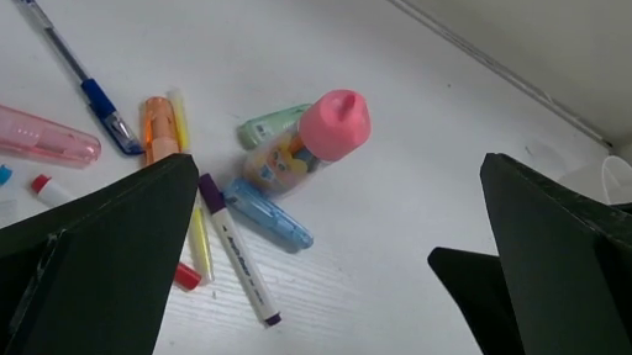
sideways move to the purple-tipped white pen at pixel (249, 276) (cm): left: 7
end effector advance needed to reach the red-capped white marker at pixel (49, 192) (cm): 7
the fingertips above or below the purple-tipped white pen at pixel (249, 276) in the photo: above
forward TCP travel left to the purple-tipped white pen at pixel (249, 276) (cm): 5
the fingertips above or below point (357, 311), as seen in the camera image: above
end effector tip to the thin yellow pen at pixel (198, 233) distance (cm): 23
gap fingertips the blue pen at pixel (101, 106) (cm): 26
